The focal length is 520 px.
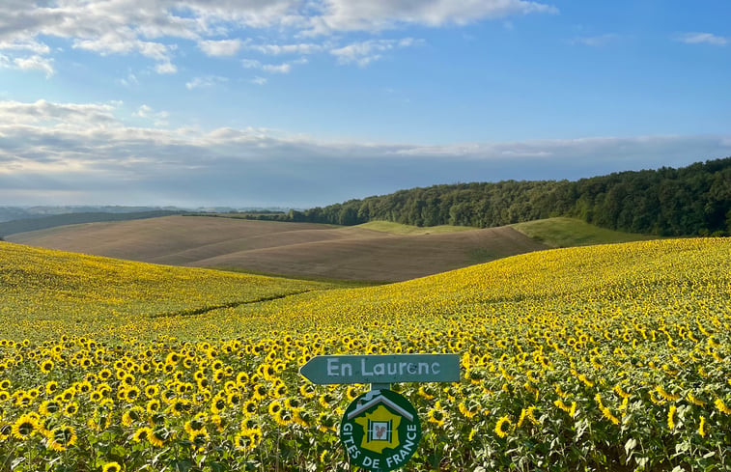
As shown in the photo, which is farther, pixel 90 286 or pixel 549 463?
pixel 90 286

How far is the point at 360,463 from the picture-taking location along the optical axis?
13.6 feet

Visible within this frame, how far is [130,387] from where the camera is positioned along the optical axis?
7.08m

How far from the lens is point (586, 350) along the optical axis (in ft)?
31.3

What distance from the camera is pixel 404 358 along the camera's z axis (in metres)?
4.30

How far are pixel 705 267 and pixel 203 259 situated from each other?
59077 mm

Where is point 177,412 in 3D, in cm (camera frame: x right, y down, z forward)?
(-203, 190, 563)

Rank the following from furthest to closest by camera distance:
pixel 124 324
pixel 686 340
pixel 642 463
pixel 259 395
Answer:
pixel 124 324
pixel 686 340
pixel 259 395
pixel 642 463

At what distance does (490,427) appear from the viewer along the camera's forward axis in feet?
17.5

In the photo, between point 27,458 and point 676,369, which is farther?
point 676,369

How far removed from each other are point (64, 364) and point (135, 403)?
174 inches

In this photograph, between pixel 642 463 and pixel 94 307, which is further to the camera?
pixel 94 307

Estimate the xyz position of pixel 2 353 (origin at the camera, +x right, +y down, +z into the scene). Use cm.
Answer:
(-824, 267, 1186)

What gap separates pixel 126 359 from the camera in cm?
989

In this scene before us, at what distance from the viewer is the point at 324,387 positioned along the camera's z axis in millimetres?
7199

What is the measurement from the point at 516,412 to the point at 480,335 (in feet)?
19.9

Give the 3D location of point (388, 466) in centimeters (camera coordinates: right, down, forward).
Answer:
(18, 184, 416)

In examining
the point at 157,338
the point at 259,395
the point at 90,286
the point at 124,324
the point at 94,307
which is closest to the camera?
the point at 259,395

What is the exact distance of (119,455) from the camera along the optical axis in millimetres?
5066

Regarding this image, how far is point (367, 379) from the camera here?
427cm

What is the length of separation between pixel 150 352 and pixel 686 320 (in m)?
11.9

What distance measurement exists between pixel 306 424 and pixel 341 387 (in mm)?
1901

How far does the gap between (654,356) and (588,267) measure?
87.9 feet
